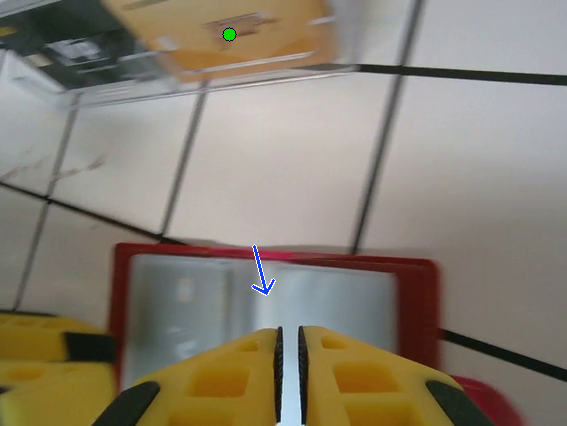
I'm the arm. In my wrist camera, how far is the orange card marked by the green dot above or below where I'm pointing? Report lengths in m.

0.075 up

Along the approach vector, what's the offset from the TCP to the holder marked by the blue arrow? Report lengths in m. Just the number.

0.050

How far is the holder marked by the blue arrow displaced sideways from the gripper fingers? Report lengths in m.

0.009 to the left

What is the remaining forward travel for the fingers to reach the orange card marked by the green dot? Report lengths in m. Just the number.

0.103

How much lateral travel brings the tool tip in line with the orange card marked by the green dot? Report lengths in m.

0.026 to the left

